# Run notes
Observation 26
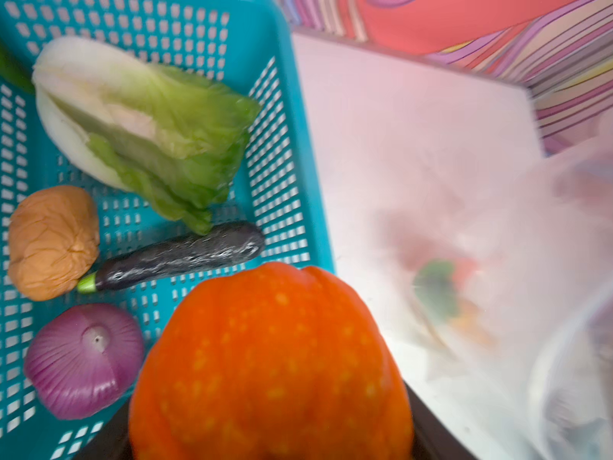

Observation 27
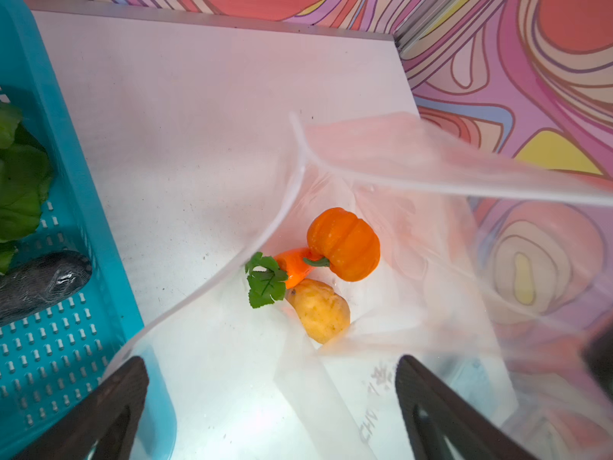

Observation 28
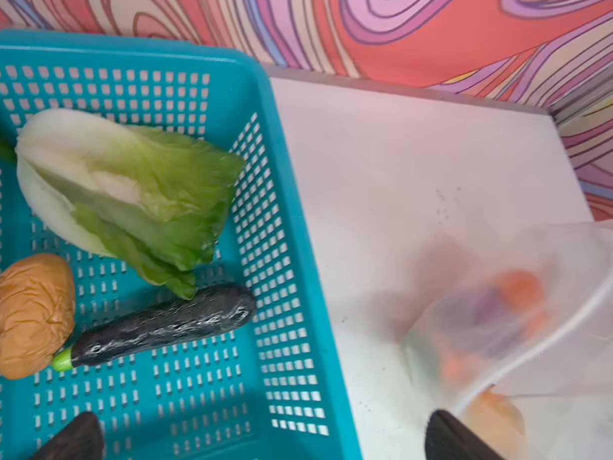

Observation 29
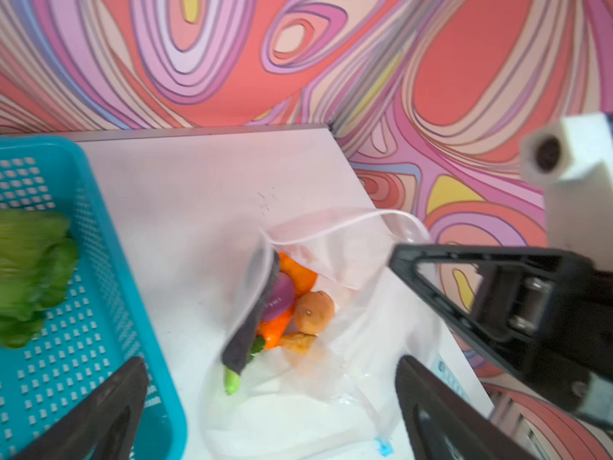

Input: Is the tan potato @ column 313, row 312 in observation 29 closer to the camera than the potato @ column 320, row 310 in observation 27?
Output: No.
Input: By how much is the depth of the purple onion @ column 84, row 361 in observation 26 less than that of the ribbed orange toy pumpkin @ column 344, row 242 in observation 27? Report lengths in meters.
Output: 0.090 m.
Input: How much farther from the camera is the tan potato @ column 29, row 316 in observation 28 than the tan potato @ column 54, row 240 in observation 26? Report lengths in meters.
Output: 0.046 m.
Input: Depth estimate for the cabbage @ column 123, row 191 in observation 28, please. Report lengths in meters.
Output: 0.237 m.
